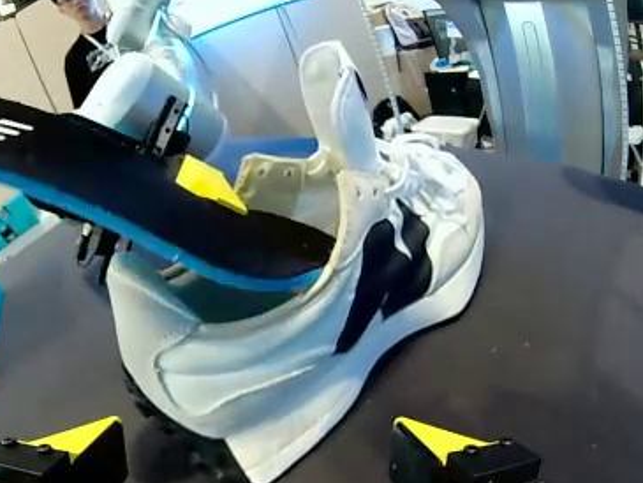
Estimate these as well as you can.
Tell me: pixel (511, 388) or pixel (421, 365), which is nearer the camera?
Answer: Comparing how far pixel (511, 388) and pixel (421, 365) are from the camera, the nearer is pixel (511, 388).
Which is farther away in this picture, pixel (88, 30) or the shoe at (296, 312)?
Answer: Looking at pixel (88, 30) and the shoe at (296, 312), the one further back is pixel (88, 30).
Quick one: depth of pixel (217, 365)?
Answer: The range from the camera to pixel (217, 365) is 13.6 cm.
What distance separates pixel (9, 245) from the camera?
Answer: Looking through the camera, pixel (9, 245) is about 120.5 cm away.
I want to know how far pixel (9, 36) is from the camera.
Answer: The range from the camera to pixel (9, 36) is 134.0 cm.
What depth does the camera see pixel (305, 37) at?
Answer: The distance between the camera and pixel (305, 37) comes out to 239.9 cm.
